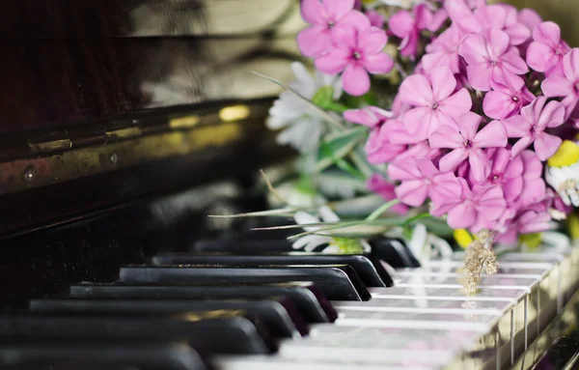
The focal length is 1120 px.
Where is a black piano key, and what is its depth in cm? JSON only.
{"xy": [262, 309], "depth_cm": 33.4}
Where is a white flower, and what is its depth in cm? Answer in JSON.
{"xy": [301, 110], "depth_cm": 45.8}
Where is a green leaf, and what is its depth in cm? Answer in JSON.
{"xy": [338, 147], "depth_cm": 47.5}
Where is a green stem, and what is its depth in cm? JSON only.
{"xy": [382, 210], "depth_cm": 42.3}
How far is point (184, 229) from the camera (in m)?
0.438
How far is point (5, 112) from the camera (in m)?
0.353
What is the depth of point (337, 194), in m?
0.495
